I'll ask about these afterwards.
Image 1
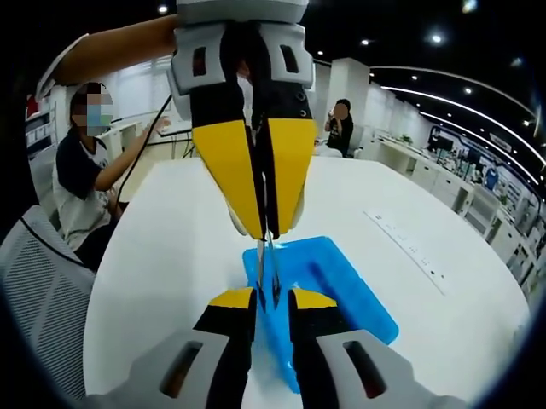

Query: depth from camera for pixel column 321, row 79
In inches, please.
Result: 138.6 in.
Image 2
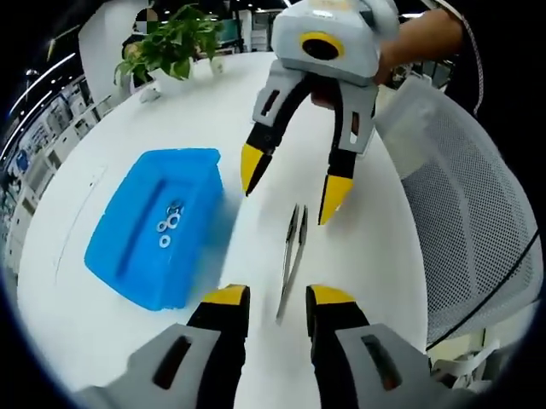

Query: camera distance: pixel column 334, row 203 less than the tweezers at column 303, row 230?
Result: Yes.
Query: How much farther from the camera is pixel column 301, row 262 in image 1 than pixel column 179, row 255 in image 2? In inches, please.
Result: 5.0 in.
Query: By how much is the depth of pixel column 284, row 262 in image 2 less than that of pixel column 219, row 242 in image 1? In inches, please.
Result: 4.7 in.
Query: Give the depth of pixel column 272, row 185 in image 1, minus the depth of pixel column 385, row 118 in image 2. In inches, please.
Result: -9.7 in.
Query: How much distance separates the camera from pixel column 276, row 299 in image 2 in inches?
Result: 5.6 in.
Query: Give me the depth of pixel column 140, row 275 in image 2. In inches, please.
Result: 5.6 in.
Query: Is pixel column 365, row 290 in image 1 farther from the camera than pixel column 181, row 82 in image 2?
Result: No.
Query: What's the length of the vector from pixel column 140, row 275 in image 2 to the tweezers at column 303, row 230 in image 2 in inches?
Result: 7.3 in.
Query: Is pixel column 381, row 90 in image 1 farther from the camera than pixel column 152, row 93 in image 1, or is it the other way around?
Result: Pixel column 381, row 90 in image 1.
